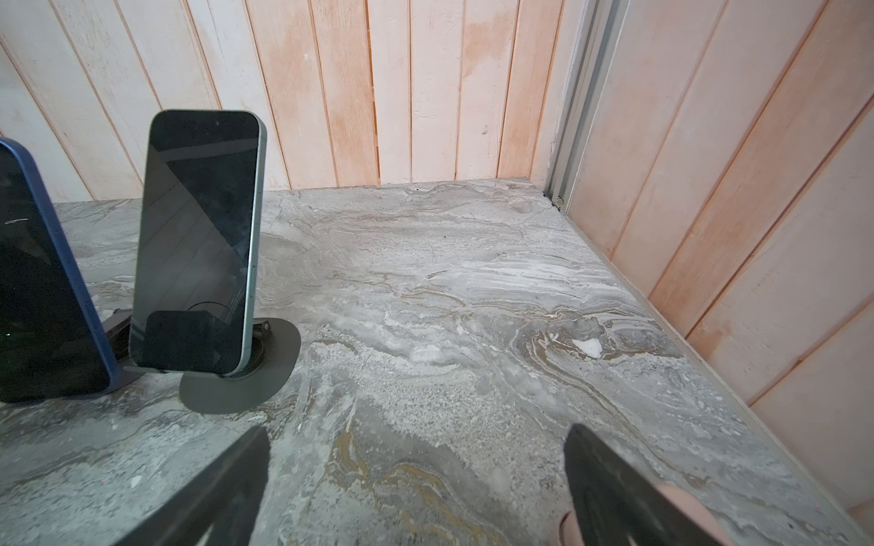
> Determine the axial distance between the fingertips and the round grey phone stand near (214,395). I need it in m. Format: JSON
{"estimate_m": 0.096}
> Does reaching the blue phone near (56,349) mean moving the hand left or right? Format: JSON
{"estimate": "left"}
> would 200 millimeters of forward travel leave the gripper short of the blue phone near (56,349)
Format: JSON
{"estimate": false}
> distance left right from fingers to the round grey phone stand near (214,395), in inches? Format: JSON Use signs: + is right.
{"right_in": -5.5}
